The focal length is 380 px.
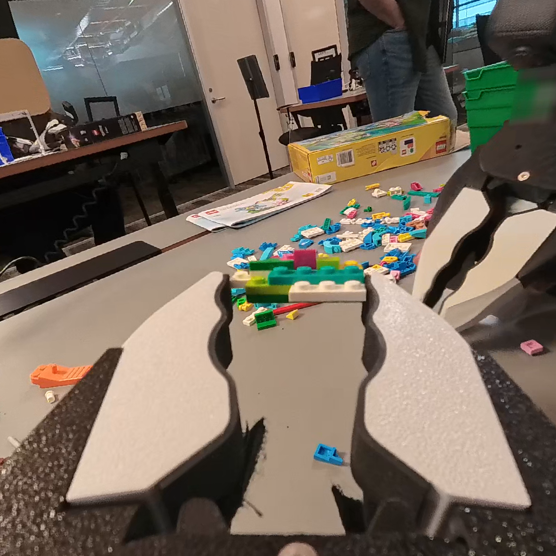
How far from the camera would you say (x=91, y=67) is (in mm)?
3557

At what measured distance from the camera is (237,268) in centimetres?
43.6

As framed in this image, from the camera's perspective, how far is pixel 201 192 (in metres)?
4.416

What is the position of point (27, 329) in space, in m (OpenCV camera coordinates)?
(-0.266, 0.058, 0.416)

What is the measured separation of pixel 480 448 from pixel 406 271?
0.929ft

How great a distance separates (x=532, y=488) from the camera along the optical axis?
0.059 metres

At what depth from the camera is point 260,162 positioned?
4.695m

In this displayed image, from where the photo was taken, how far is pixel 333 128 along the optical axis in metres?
2.811

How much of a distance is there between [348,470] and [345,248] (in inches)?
10.48

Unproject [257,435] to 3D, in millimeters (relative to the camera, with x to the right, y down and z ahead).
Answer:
(-11, 91, 210)

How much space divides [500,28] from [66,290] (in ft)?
1.680

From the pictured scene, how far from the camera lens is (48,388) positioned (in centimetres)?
30.3

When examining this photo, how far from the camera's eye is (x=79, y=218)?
5.354 feet

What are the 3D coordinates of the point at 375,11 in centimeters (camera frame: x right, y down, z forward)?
(36.7, -96.3, 144.9)

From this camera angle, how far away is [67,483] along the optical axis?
0.062m
